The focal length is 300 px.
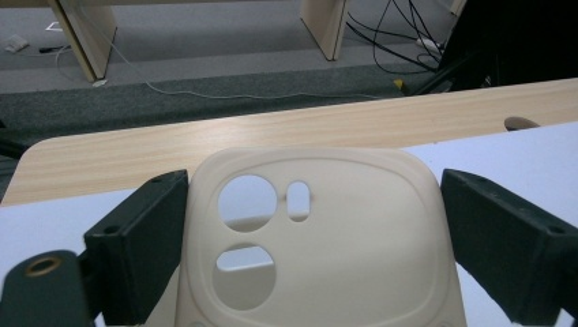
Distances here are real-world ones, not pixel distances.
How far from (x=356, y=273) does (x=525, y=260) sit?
4.0cm

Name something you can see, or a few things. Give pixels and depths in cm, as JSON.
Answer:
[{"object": "cream phone case", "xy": [327, 239], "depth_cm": 8.8}]

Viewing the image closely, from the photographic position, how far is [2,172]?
3.420 ft

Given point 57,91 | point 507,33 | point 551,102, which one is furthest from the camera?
point 57,91

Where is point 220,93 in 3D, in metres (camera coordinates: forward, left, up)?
(1.421, 0.330, 0.339)

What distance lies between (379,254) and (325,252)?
0.053ft

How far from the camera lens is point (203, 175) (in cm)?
9.1

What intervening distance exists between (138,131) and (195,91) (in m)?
1.167

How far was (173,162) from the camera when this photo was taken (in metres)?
0.297

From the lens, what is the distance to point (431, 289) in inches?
3.36

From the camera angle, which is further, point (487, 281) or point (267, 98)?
point (267, 98)

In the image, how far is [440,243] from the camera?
3.44 inches

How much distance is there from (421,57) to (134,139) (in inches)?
71.37

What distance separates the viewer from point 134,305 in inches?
2.55

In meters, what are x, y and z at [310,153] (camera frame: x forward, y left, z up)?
(0.092, -0.007, 0.003)

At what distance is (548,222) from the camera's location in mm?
64

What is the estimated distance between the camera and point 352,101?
1.431 m

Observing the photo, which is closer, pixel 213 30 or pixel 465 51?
pixel 465 51
